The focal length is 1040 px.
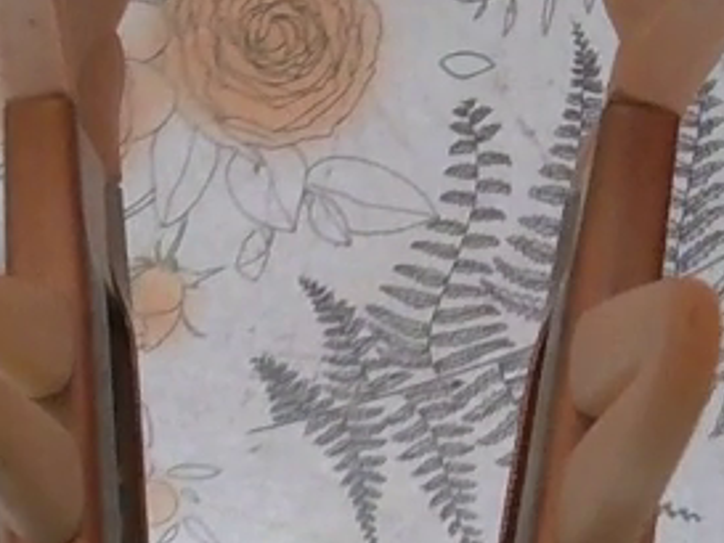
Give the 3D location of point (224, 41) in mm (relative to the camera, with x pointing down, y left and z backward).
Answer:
(-41, 25, -192)

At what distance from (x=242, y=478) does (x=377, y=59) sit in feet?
0.289

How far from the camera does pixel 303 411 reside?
21.0 cm

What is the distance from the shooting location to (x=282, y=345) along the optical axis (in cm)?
20.7

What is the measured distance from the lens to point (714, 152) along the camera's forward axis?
197 mm

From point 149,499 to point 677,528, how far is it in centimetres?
11.2

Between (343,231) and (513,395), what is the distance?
0.156 ft

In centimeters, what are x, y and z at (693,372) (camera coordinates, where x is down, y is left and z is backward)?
(0.7, -2.3, -7.2)

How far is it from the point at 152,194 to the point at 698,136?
10.1cm

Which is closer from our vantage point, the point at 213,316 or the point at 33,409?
the point at 33,409

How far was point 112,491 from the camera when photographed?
0.254 feet

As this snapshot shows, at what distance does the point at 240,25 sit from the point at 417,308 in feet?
0.205

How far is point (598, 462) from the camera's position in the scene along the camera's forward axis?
2.93 inches

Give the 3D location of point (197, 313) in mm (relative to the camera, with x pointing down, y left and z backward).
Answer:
(9, 33, -205)

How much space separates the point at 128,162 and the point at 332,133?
0.039m

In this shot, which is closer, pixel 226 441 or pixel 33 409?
pixel 33 409

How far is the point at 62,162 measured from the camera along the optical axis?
0.280 feet

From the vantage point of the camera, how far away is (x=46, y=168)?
85 millimetres

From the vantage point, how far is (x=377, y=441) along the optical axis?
21.2cm

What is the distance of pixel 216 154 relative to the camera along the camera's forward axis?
0.197m
